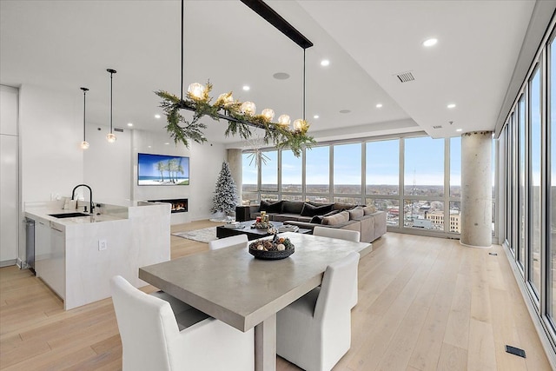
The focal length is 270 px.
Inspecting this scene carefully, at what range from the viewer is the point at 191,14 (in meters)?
2.47

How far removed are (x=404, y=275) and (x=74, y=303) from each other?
4225mm

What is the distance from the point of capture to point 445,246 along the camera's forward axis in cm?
589

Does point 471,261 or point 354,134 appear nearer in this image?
point 471,261

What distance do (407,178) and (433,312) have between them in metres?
5.08

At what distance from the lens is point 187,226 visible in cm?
827

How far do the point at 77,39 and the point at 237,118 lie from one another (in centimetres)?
207

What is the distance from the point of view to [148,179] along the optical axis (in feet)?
26.5

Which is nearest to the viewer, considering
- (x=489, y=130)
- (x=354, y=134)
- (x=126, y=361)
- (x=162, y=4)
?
(x=126, y=361)

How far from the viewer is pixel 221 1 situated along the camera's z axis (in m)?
2.28

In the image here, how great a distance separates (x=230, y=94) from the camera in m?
2.43

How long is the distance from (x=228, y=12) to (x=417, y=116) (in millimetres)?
3758

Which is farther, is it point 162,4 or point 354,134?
point 354,134

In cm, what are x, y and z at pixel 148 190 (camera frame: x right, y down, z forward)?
(-390, 16, 812)

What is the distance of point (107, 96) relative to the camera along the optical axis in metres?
4.93

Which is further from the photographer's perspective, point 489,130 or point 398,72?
point 489,130

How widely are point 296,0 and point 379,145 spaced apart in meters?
6.70

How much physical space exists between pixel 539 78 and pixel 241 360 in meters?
3.47

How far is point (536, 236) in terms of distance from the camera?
291cm

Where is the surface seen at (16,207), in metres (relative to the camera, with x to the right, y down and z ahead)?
(-4.23, 0.35, 4.36)

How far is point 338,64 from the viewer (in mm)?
3451

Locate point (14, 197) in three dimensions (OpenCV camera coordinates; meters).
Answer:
(-4.24, 0.20, 4.35)

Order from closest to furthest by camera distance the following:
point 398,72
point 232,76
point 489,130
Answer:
point 398,72 → point 232,76 → point 489,130
